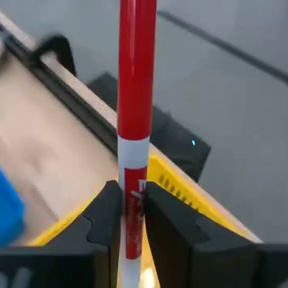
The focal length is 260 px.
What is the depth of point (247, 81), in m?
1.537
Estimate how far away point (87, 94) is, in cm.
35.9
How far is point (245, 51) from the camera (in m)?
1.689
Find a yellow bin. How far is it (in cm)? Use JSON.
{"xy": [189, 196], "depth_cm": 22.5}
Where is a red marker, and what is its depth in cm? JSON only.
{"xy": [135, 72], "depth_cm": 7.7}
